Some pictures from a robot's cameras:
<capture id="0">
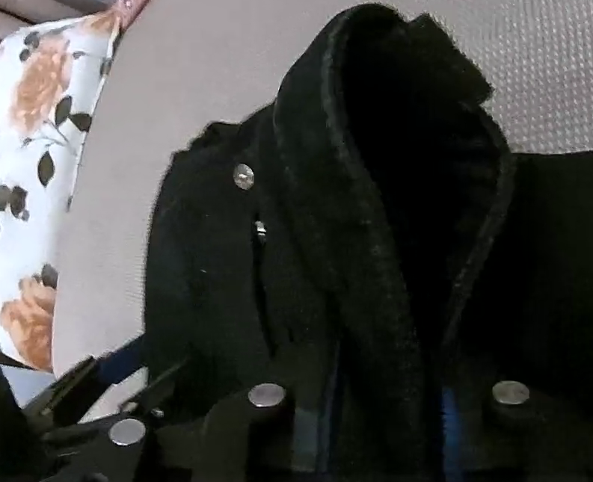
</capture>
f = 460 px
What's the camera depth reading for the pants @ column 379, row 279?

The pants @ column 379, row 279 sits about 9.4cm away.

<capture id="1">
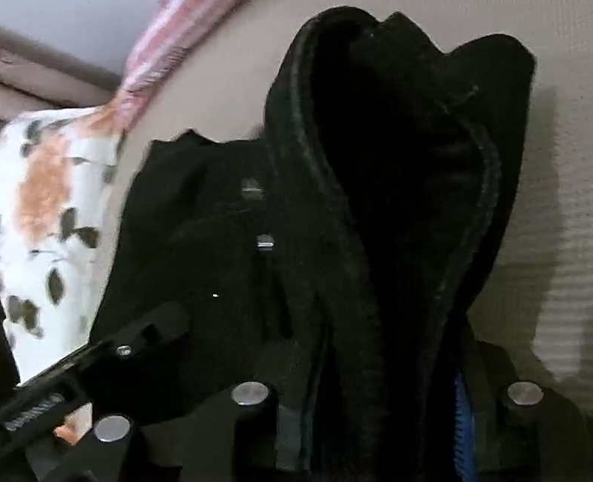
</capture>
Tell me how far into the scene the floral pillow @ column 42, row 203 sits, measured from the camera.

It's roughly 66.5cm from the lens.

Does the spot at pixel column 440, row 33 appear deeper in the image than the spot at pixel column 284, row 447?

yes

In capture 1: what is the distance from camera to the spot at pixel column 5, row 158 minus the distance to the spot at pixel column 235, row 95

The gap is 42.7cm.

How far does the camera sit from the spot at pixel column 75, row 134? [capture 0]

66.0cm, roughly.

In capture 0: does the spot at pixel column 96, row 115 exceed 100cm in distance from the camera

no

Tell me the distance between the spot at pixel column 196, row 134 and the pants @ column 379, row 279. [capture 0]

Roughly 26.6cm.

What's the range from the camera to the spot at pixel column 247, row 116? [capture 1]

29.1cm.

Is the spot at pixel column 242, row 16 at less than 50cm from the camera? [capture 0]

yes

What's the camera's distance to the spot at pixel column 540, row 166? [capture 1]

That's 12.1cm.

